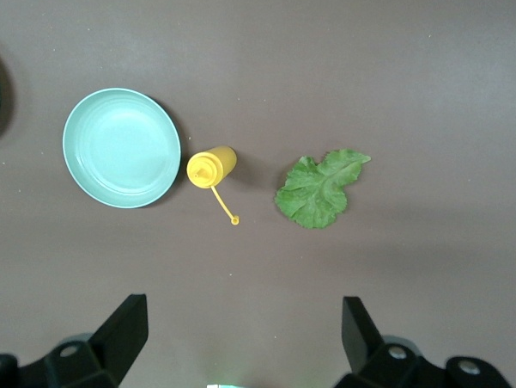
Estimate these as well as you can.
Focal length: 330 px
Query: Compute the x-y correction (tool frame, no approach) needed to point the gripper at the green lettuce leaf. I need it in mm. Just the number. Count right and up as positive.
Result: 99, 4
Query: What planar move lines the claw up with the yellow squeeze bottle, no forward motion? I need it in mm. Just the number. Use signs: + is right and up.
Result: -60, 49
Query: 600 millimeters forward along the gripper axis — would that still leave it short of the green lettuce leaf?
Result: Nope
